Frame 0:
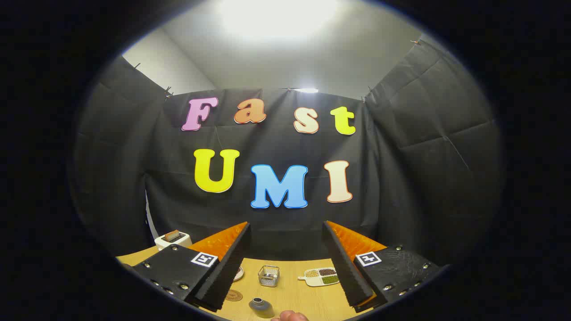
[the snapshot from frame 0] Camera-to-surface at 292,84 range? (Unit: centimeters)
233.0 cm.
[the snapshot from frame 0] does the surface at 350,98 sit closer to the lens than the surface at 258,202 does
No.
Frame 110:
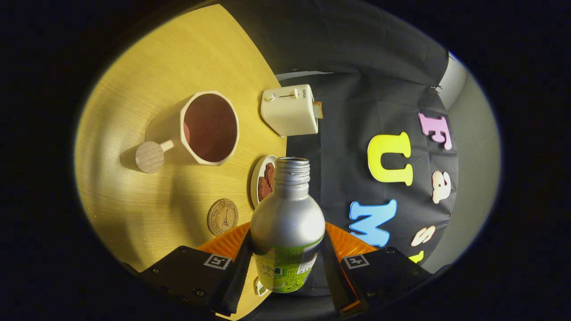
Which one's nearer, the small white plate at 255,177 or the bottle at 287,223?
The bottle.
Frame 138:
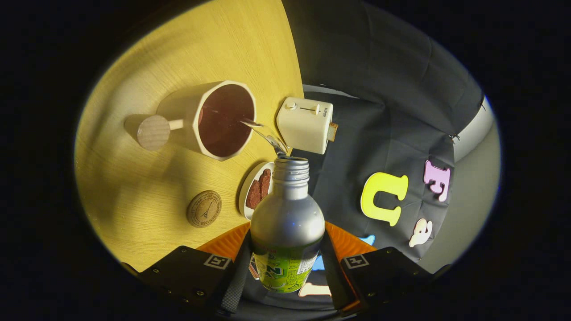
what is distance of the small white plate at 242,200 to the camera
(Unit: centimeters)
32.8 cm.
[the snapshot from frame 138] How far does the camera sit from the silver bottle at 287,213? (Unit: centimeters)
9.6 cm.
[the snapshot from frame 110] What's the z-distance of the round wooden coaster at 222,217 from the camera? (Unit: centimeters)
24.3 cm.
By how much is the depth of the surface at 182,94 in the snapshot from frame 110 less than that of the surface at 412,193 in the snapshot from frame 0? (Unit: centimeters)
38.6 cm.
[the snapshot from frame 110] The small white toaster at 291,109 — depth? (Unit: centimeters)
39.5 cm.
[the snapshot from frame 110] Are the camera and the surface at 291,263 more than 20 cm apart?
No.
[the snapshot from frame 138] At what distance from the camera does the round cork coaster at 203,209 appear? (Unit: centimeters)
23.1 cm.
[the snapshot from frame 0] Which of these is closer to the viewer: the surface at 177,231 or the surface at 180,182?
The surface at 177,231.
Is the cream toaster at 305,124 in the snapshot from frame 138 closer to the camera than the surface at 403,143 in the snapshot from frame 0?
Yes.
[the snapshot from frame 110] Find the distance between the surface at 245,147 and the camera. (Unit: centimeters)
34.7 cm.
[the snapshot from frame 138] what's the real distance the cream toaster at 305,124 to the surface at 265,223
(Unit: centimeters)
35.4 cm.
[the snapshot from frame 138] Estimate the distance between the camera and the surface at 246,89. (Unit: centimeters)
11.8 cm.
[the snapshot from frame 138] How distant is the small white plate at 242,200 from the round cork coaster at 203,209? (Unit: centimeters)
10.9 cm.
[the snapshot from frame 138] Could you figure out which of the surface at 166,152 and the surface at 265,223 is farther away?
The surface at 166,152.
